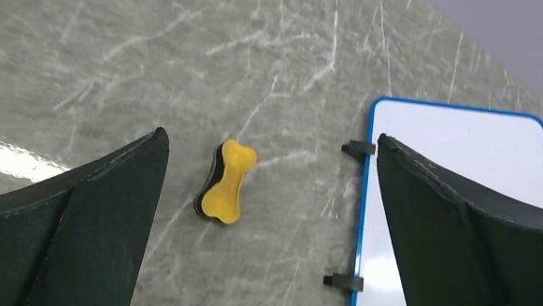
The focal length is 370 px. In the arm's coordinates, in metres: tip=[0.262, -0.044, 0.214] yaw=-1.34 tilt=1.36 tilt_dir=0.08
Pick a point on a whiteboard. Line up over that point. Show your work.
Whiteboard: pixel (500, 150)
Going straight down, the gripper lands at: (138, 202)
Error right in the image ≈ 0.346 m
Error up in the image ≈ 0.075 m
Image right, in the arm's axes = (cos(yaw), sin(yaw)) = (cos(-1.34), sin(-1.34)) = (0.229, -0.973)
Image up, in the arm's axes = (-sin(yaw), cos(yaw)) = (0.973, 0.229)
Move = error right × image right + error up × image up = 0.346 × (0.229, -0.973) + 0.075 × (0.973, 0.229) = (0.152, -0.319) m
Goal = tip + move = (0.262, -0.044) + (0.152, -0.319) = (0.414, -0.363) m
Length of the move = √(0.152² + (-0.319)²) = 0.353 m
Lined up before moving (within 0.02 m)? 0.353 ≥ 0.02, so no
